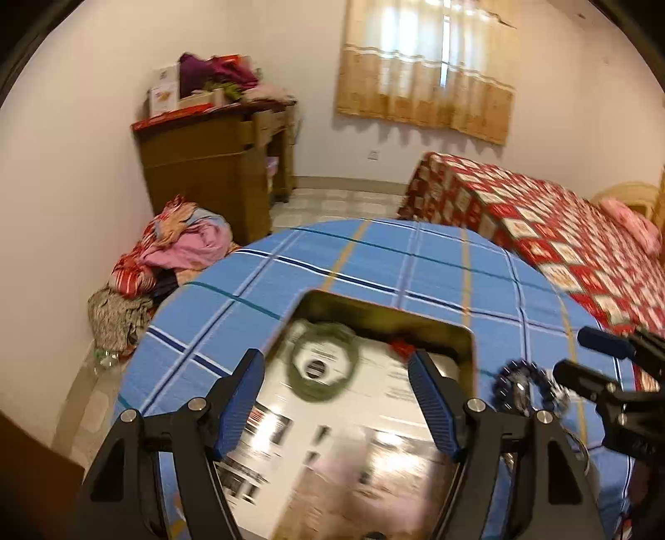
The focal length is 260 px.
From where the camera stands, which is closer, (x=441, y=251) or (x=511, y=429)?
(x=511, y=429)

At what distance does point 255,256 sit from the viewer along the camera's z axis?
0.310 metres

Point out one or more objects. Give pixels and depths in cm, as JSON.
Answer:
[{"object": "open tin", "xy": [468, 347], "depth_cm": 19.6}]

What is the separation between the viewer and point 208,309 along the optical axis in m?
0.239

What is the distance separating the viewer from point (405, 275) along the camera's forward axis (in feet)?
0.989

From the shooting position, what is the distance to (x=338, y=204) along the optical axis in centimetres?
194.8

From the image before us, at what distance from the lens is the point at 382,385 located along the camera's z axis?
19.8cm

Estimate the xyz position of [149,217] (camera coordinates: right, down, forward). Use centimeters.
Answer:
(-98.6, -36.6, 105.2)

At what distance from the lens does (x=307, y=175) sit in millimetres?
2135

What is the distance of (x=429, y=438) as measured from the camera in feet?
0.529

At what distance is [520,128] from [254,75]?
7.350 feet

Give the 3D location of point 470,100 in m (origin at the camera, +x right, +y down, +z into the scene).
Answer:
(1.103, -1.522, 1.460)

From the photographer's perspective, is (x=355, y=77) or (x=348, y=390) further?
(x=355, y=77)

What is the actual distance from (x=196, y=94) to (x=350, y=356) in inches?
53.73

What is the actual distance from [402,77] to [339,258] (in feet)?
6.609

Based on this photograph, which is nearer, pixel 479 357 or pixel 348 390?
pixel 348 390

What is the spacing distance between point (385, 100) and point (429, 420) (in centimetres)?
216.9

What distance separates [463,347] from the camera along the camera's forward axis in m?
0.201
